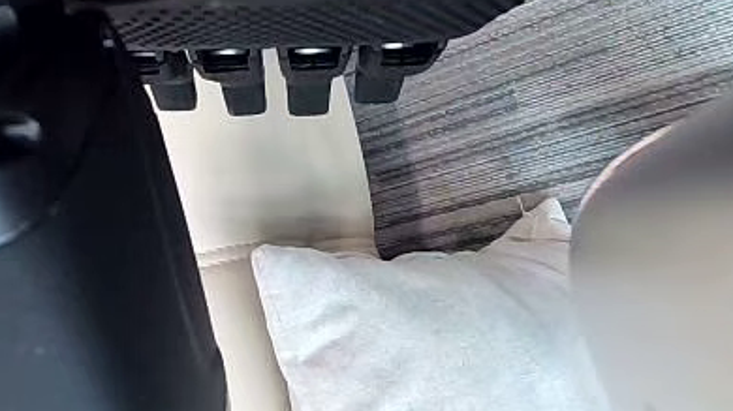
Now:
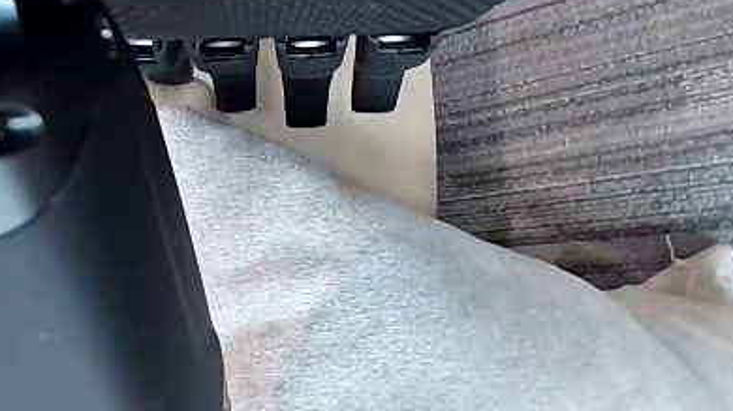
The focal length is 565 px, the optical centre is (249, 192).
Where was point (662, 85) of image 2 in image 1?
[501, 96]
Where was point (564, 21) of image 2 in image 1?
hidden
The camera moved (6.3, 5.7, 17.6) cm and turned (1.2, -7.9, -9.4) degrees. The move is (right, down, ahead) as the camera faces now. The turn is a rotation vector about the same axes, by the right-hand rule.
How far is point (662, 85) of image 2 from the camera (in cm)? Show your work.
Match in image 1: (501, 96)
Lens distortion: small
With the camera's turn undone = (501, 96) rotated by (-1.2, 7.9, 9.4) degrees = (613, 153)
Disparity in y = 153 − 85 = 68 px
Pixels from centre = 153 − 192 = -39 px
Depth = (focal length × move down − pixels from centre × move ahead) / disparity = (565 × 5.7 − (-39) × 17.6) / 68 = (3220.5 − (-686.4)) / 68 = 3906.9 / 68 = 57.5 cm
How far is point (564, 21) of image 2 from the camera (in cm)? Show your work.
Match in image 1: hidden, so can't triangulate
Depth by eye ≈ 63.1 cm
